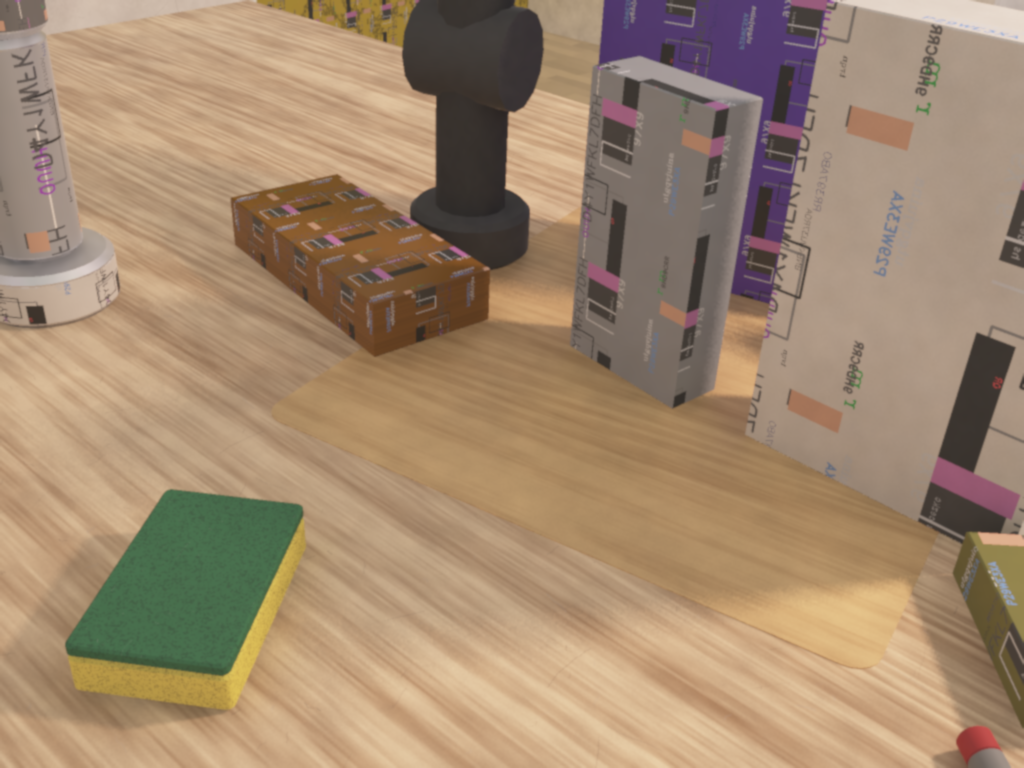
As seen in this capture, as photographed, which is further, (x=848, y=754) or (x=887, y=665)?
(x=887, y=665)

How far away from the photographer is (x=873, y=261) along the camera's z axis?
1.657ft

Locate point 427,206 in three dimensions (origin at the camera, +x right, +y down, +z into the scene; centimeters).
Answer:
(-5.9, -12.5, 76.2)

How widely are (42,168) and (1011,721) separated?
0.58 meters

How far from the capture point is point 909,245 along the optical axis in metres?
0.49

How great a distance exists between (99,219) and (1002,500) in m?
0.64

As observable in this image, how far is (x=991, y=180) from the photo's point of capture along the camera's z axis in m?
0.45

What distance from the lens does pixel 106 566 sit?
489 mm

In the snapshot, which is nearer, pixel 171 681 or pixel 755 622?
pixel 171 681

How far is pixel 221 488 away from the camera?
541mm

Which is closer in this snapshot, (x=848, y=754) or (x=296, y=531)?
(x=848, y=754)

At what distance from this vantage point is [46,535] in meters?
0.51

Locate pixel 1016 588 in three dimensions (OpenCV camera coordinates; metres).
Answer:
(0.216, 0.087, 0.463)

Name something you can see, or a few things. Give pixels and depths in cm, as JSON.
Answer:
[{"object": "box", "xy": [660, 224], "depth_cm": 57.9}]

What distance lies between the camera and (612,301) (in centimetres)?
62.9

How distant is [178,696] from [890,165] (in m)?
0.37

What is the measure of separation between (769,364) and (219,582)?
298mm

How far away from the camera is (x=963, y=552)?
0.50m
